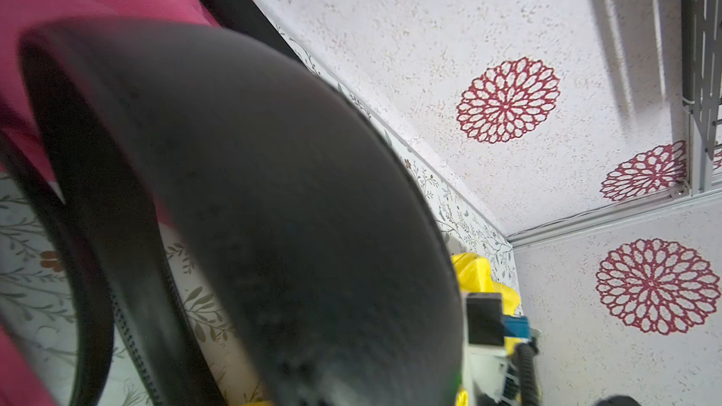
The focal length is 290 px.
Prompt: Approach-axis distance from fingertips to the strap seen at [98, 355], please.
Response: Approx. 5.9 centimetres

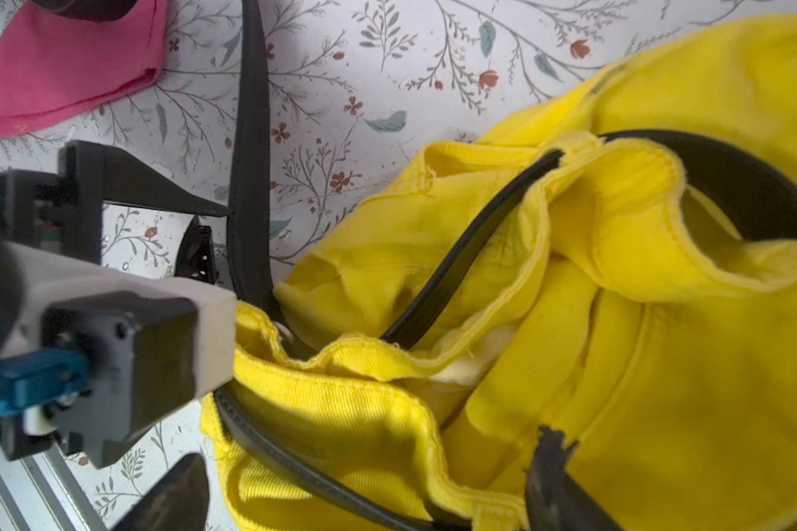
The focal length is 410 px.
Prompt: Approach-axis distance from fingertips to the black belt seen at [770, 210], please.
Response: Approx. 9.0 centimetres

